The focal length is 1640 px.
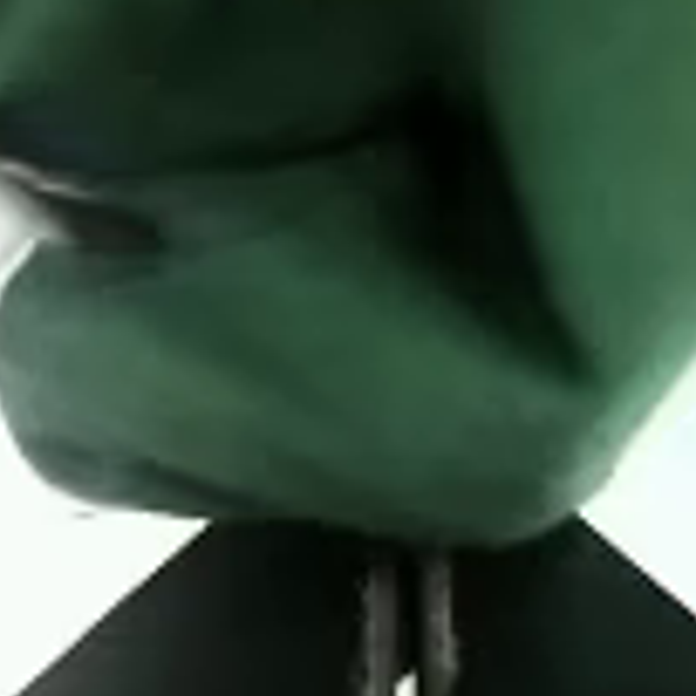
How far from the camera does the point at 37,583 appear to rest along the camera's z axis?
212mm

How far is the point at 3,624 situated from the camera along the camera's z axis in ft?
0.693

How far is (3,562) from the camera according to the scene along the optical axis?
20.6 cm

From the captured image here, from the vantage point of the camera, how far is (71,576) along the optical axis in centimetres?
21.5
